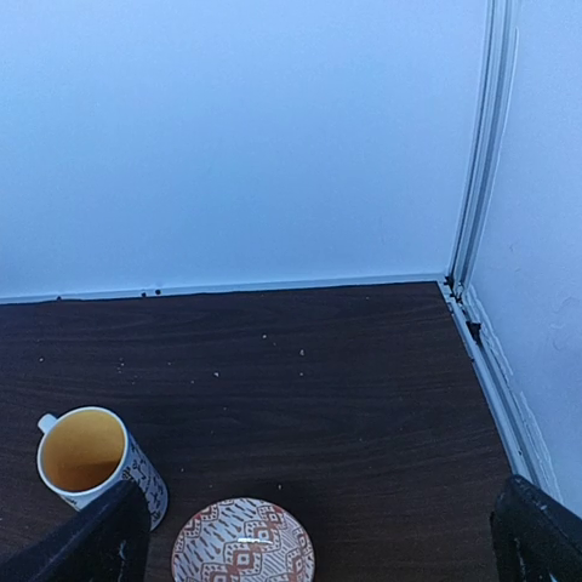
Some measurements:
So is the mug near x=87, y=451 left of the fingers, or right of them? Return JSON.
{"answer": "left"}

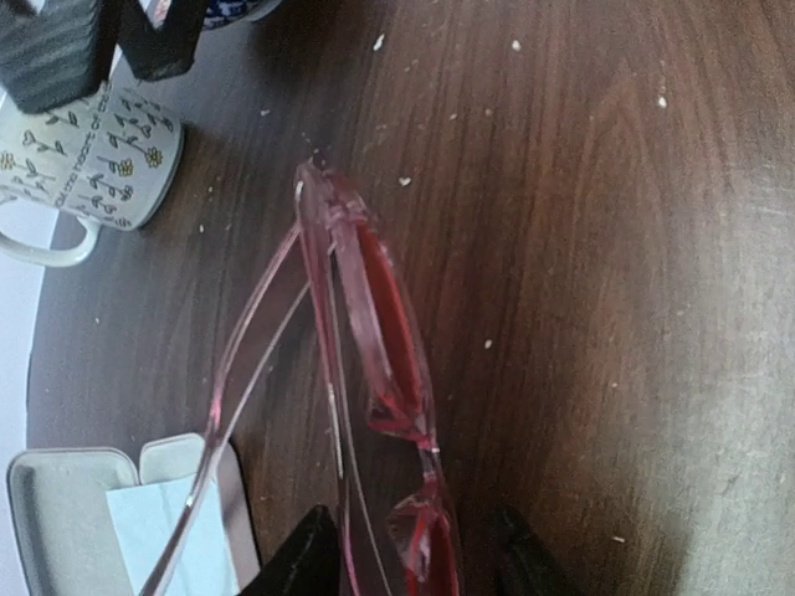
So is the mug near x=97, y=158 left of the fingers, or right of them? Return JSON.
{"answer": "left"}

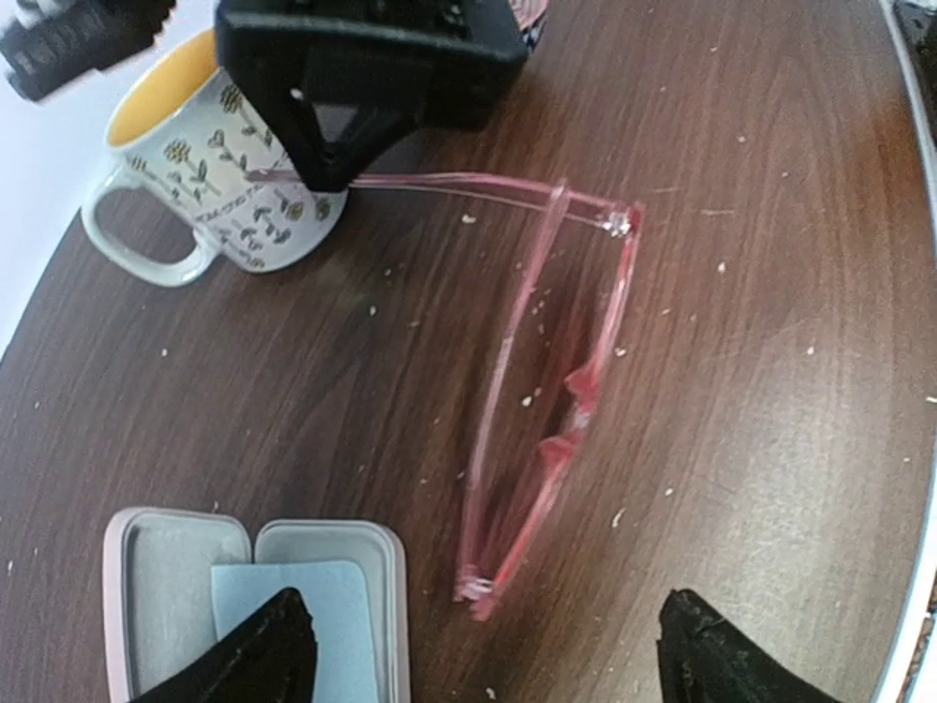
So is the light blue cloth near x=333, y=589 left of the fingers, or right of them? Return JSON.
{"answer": "left"}

